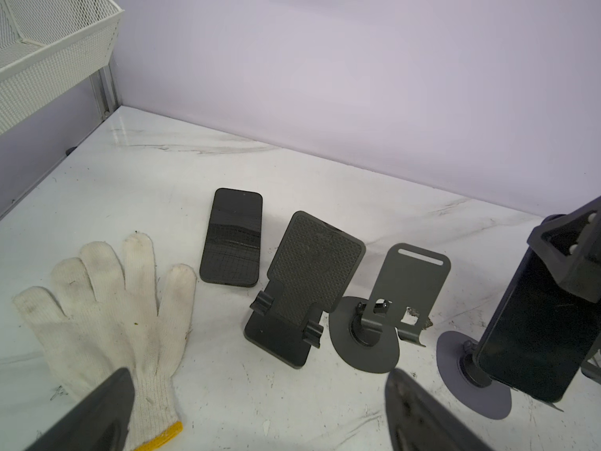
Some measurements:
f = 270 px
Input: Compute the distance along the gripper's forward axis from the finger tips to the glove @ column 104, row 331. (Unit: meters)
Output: Around 0.128 m forward.
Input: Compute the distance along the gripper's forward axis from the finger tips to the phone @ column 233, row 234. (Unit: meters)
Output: Around 0.262 m forward.
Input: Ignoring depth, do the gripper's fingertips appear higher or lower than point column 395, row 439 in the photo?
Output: The gripper's fingertips are higher in the photo.
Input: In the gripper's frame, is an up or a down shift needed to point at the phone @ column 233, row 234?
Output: In the gripper's frame, the vertical direction toward the phone @ column 233, row 234 is down.
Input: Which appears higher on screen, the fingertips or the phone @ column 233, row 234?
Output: In the photo, the phone @ column 233, row 234 appears higher than the fingertips.
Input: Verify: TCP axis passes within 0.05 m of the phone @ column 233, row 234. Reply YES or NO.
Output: NO.
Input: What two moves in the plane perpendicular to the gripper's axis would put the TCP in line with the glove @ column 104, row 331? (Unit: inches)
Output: It's 6.1 in to the left and 4.2 in down in the gripper's frame.
